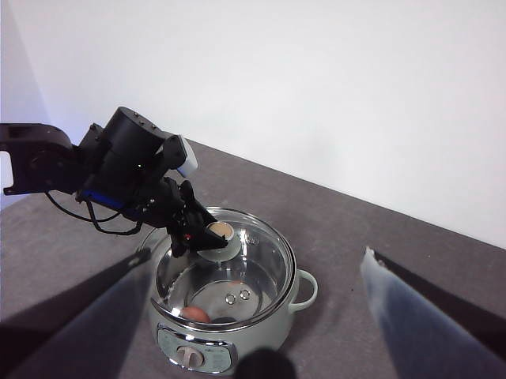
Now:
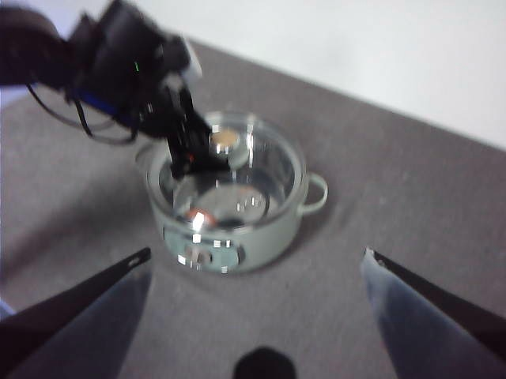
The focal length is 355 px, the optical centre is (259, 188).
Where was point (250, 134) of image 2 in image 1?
[243, 229]
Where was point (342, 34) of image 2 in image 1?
[326, 140]
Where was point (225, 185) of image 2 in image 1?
[219, 281]
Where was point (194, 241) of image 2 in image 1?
[187, 338]
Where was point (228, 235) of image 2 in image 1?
[221, 333]
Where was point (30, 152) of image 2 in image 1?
[32, 249]
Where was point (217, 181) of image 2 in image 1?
[212, 277]
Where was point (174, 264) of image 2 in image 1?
[165, 365]
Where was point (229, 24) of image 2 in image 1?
[226, 131]
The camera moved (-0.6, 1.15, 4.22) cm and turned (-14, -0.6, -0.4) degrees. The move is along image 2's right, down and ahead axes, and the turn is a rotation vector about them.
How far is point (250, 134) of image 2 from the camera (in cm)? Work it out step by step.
Match in image 1: (243, 229)
Lens distortion: small
Without the rotation = (243, 229) rotated by (14, 0.6, 0.4) degrees = (247, 142)
Shift in y = 142 - 134 = 8 px, too small to triangulate
Depth ≈ 58.7 cm
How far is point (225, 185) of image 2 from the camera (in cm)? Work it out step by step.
Match in image 1: (219, 281)
Lens distortion: small
Without the rotation = (219, 281) rotated by (14, 0.6, 0.4) degrees = (224, 192)
Shift in y = 192 - 185 = 7 px, too small to triangulate
Depth ≈ 65.6 cm
